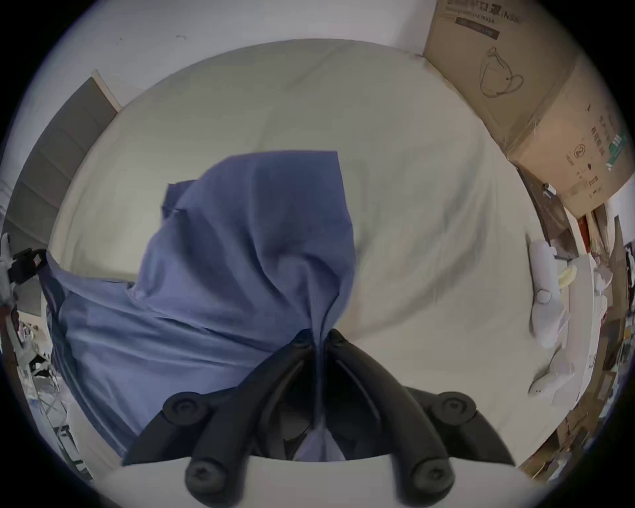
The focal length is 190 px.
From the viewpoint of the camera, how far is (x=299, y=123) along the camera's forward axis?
17.1 centimetres

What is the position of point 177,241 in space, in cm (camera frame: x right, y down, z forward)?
(-11.8, -1.1, 13.1)

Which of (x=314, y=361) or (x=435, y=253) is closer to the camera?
(x=314, y=361)

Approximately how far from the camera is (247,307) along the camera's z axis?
0.417 feet

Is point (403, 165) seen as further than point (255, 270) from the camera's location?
Yes

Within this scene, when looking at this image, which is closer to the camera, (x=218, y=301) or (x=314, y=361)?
(x=314, y=361)

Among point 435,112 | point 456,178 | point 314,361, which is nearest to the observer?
point 314,361

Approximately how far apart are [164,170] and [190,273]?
0.147 meters

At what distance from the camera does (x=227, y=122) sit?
0.588ft

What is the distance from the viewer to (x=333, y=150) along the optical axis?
15.8 cm

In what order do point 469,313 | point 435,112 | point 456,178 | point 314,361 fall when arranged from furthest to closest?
point 435,112
point 456,178
point 469,313
point 314,361

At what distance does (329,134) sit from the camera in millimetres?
165

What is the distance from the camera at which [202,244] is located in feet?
0.446

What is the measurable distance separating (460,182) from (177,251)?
0.281 meters

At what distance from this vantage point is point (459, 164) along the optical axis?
160 millimetres

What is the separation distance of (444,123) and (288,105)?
21.6 cm

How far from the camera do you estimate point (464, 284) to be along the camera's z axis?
0.123 meters

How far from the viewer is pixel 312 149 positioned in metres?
0.158

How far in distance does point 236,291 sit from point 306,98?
0.241m

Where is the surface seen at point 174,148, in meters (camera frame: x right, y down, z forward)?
(-0.188, -0.139, 0.174)

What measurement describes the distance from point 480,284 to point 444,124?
22.1 cm

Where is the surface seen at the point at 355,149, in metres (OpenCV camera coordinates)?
(0.037, -0.100, 0.159)

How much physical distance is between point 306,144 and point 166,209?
5.91 inches
